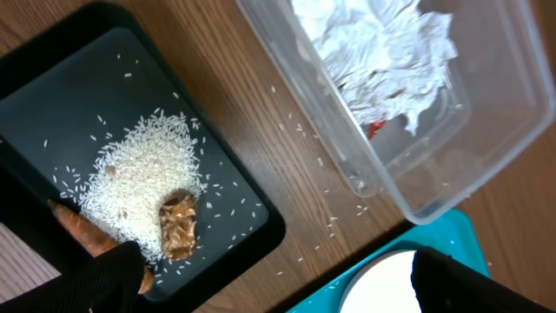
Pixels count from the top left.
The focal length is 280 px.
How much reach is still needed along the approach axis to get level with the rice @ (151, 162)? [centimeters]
17.8 cm
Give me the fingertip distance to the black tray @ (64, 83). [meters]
0.272 m
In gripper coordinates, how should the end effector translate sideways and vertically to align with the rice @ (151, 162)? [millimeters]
Left by 126 mm; down by 55 mm
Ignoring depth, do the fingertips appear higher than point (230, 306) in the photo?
Yes
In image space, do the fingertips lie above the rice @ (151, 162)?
No
